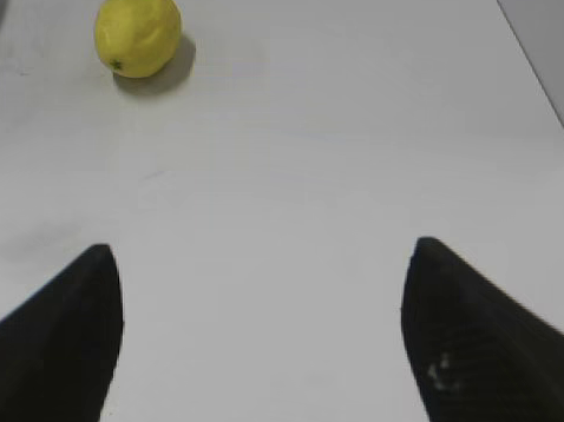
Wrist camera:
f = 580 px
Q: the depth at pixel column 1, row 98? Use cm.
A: Approx. 41.1 centimetres.
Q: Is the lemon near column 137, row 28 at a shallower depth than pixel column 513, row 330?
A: No.
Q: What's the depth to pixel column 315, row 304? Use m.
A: Approx. 0.331 metres.
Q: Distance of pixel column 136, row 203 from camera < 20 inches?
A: Yes.
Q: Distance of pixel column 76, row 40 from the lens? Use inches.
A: Approx. 17.5 inches.
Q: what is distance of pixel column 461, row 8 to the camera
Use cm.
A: Approx. 46.7 centimetres.
